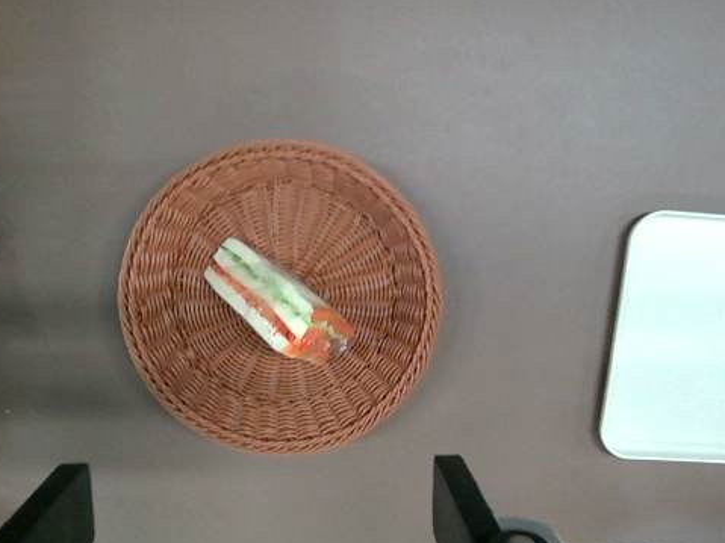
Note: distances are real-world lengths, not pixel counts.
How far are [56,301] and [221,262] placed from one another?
18.2cm

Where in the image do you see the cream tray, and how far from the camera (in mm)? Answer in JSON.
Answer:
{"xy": [719, 339], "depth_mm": 624}

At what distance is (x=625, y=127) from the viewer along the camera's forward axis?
58.4 centimetres

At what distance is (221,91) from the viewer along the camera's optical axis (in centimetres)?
55.2

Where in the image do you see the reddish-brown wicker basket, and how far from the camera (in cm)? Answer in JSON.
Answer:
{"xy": [197, 336], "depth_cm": 57.5}

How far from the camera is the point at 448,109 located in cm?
56.9

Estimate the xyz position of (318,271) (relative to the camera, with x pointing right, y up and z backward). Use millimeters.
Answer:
(-43, 0, -571)

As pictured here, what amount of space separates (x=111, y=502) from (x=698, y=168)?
69.7 centimetres

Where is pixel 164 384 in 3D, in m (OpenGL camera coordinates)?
(-0.184, -0.105, -0.539)

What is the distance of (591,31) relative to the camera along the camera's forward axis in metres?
0.566

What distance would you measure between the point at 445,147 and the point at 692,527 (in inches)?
19.86

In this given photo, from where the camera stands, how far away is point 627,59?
57.3cm

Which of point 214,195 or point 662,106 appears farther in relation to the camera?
point 662,106

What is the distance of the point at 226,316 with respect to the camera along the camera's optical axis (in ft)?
1.881

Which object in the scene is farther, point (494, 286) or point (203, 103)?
point (494, 286)

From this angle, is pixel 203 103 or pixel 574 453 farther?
pixel 574 453

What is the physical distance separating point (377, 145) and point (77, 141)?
28.7 centimetres

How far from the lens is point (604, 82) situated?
0.575m

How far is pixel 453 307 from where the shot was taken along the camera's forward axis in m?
0.603
